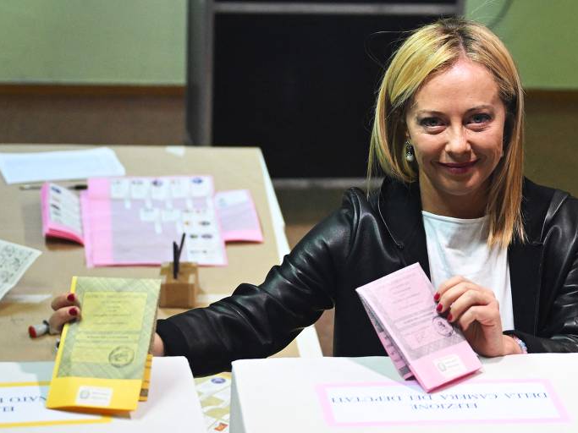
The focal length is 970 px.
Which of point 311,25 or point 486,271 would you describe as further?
point 311,25

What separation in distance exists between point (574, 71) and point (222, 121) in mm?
2517

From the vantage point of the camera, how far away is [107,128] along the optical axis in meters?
5.34

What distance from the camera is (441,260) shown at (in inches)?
62.9

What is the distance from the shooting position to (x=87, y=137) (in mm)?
5250

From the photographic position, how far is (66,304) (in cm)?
110

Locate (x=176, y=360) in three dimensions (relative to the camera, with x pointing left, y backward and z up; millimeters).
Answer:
(123, -1066, -158)

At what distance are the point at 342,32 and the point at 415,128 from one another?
299 centimetres

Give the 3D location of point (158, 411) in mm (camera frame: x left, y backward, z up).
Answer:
(128, -956, -191)

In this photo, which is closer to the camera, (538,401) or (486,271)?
(538,401)

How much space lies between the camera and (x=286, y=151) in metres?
4.50

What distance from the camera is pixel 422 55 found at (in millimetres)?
1478

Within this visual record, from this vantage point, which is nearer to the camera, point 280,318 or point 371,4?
point 280,318

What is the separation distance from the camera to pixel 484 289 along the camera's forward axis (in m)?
1.17

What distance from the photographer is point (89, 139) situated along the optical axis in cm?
522

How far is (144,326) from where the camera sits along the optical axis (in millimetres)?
1018

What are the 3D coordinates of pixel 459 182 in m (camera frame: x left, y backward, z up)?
(-0.26, -1.47, 0.05)

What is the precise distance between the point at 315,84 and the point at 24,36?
1853mm

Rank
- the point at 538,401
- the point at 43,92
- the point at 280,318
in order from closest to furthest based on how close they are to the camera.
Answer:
the point at 538,401
the point at 280,318
the point at 43,92

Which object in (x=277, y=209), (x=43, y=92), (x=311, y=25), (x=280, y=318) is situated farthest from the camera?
(x=43, y=92)

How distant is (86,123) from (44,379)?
14.8 feet

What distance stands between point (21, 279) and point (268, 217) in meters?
0.63

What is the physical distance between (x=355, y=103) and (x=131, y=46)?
5.19 ft
